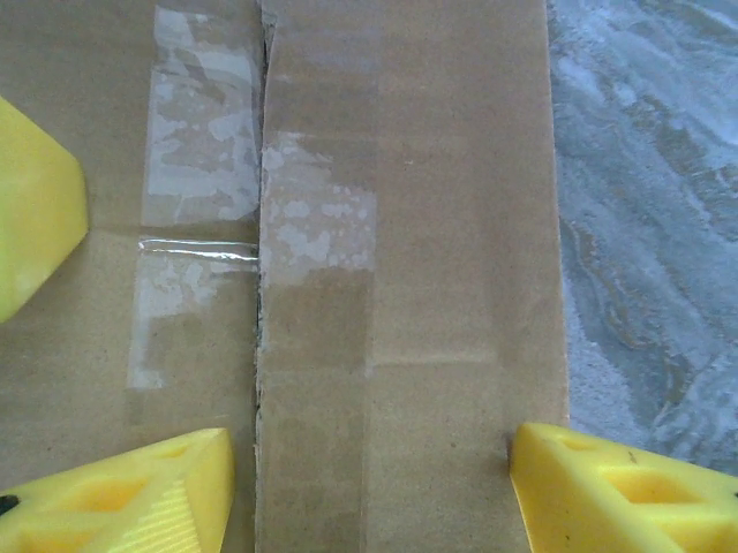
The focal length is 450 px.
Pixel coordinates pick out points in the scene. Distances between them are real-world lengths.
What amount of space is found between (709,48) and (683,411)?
24.0 centimetres

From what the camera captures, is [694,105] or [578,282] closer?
[578,282]

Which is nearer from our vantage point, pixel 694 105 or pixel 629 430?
pixel 629 430

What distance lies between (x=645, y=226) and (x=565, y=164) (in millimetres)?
65

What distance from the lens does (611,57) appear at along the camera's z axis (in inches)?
11.40

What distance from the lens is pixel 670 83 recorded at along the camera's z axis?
0.961ft

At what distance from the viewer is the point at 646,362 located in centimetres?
27.3

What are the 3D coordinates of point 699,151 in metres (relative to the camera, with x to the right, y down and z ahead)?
(0.214, -0.082, 0.291)

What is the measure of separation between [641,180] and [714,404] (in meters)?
0.15

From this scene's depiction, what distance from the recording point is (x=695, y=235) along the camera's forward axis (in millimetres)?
285

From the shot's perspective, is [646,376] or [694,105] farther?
[694,105]

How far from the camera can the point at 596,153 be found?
282mm

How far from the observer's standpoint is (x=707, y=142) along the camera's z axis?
0.29m

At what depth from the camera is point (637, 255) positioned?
0.28 meters

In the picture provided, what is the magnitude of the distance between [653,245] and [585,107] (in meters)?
0.10

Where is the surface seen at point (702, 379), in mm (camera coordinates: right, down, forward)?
(206, 64, 276)

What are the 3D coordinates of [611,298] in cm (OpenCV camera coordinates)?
(14.8, 1.3, 27.4)

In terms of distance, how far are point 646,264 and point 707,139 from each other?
0.316 ft

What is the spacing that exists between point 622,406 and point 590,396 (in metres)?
0.02

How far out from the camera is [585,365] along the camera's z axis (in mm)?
267

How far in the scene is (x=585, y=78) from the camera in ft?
0.94
